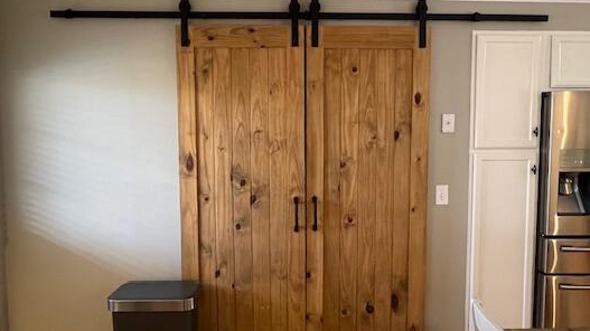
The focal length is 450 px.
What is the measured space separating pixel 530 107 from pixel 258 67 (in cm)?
173

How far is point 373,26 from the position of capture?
2740mm

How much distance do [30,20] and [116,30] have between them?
507 millimetres

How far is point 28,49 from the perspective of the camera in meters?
2.68

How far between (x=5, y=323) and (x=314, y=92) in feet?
7.74

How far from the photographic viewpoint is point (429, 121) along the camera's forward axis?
9.19 ft

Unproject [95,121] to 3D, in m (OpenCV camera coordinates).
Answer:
(-1.21, -0.27, 2.71)

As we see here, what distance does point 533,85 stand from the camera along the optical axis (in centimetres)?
282

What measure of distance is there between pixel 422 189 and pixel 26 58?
2538 mm

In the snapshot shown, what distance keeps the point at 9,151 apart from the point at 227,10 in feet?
5.15

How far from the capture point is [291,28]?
8.85 feet

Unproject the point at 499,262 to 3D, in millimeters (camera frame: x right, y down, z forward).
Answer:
(1329, 628, 2878)

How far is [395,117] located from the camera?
278cm

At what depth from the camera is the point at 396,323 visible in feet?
9.37

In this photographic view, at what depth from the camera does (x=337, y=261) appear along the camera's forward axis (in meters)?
2.82

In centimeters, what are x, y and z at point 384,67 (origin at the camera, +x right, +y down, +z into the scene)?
(55, -61, 276)

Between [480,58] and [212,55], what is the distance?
167cm

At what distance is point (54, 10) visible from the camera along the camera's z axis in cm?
266
